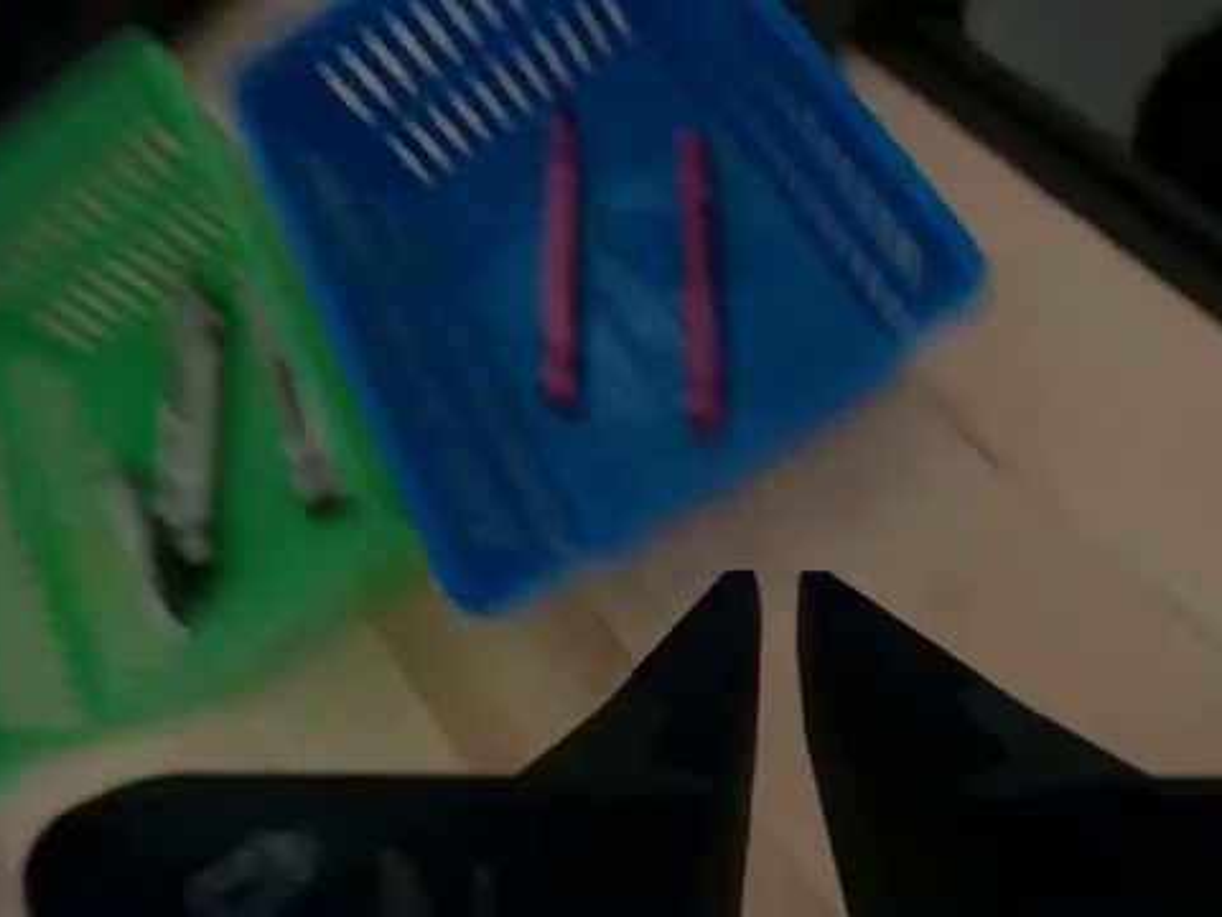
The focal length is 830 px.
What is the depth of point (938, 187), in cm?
20.1
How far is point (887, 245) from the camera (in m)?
0.16
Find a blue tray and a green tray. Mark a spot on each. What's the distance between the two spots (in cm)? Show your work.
Blue tray: pixel (398, 105), depth ≈ 21.2 cm
Green tray: pixel (98, 212), depth ≈ 22.7 cm
Difference across the image ≈ 9.2 cm
Depth difference = 22.7 − 21.2 = 1.5 cm
Straight-line distance = √(difference across the image² + depth difference²) = √(9.2² + 1.5²) = 9.3 cm
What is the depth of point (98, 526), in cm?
22.6
